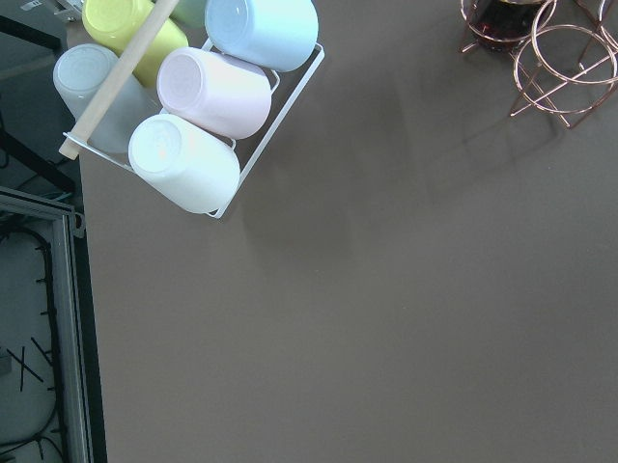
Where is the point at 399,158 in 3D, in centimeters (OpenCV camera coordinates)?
(9.7, -8.1, 48.4)

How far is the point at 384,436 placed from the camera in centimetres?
45.1

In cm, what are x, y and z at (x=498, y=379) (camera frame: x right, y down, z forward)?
(18.5, 14.2, 43.8)

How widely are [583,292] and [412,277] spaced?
0.162m

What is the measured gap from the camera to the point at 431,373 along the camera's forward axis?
1.478 feet

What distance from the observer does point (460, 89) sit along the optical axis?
481mm

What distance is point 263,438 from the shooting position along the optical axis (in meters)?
0.473

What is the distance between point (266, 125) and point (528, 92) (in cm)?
28.2

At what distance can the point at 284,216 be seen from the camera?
0.499 metres

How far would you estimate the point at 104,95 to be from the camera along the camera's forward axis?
35.7cm

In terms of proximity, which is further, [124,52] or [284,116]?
[284,116]

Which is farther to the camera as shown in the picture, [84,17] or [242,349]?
[242,349]

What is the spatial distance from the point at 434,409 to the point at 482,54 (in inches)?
14.73

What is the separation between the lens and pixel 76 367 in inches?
51.90

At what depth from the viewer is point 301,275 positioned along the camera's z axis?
487 millimetres

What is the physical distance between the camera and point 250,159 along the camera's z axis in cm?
50.5

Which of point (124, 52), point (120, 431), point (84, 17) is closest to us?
point (124, 52)

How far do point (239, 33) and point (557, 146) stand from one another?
330 mm

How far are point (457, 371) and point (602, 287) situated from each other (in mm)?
161

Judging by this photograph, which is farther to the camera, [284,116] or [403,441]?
[284,116]

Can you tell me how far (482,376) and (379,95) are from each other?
12.29 inches

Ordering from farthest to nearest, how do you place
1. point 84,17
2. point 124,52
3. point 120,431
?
point 120,431 → point 84,17 → point 124,52

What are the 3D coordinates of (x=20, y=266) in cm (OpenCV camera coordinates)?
(-90.0, 10.2, 139.6)
